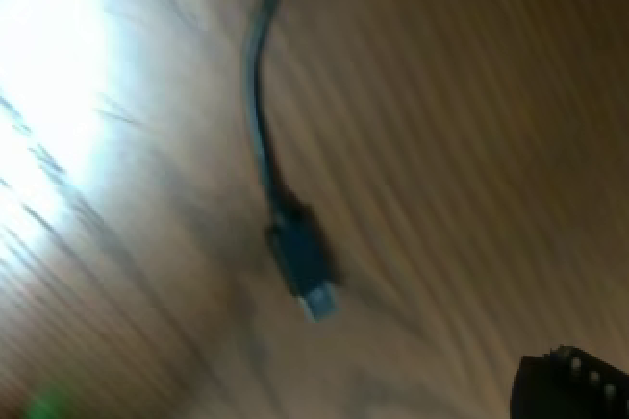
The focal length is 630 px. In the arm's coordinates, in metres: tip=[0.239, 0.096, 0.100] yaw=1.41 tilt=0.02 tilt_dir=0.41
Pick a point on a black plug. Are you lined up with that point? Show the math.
Black plug: at (297, 241)
Going straight down, the gripper lands at: (225, 106)
Error right in the image ≈ 0.025 m
Error up in the image ≈ -0.049 m
Image right, in the arm's axes = (cos(yaw), sin(yaw)) = (cos(1.41), sin(1.41)) = (0.160, 0.987)
Image up, in the arm's axes = (-sin(yaw), cos(yaw)) = (-0.987, 0.160)
Move = error right × image right + error up × image up = 0.025 × (0.160, 0.987) + (-0.049) × (-0.987, 0.160) = (0.052, 0.017) m
Target = tip + move = (0.239, 0.096) + (0.052, 0.017) = (0.291, 0.113) m
Distance to move = √(0.052² + 0.017²) = 0.055 m
Lined up (within 0.02 m)? 0.055 ≥ 0.02, so no
